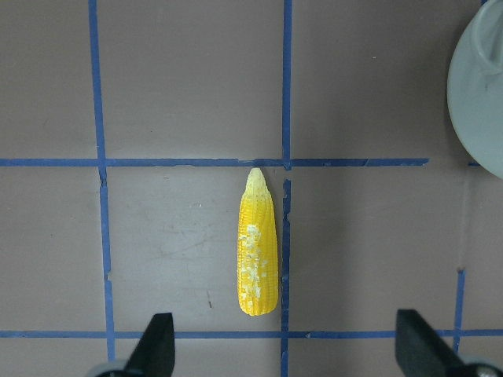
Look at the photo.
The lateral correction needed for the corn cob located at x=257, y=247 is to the left.
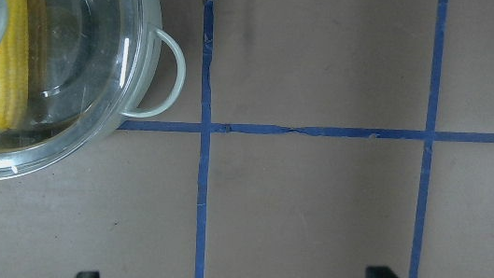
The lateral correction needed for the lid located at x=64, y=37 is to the left.
